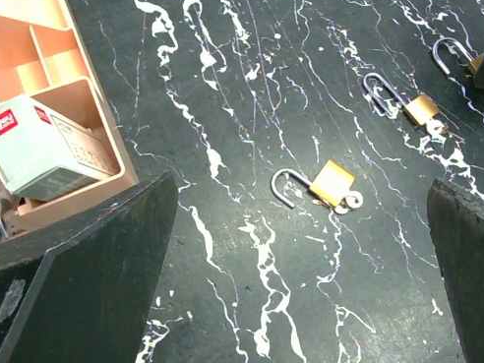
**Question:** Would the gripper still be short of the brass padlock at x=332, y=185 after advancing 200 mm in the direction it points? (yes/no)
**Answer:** No

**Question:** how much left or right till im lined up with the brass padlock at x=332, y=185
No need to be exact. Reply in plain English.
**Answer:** That's 27 mm right.

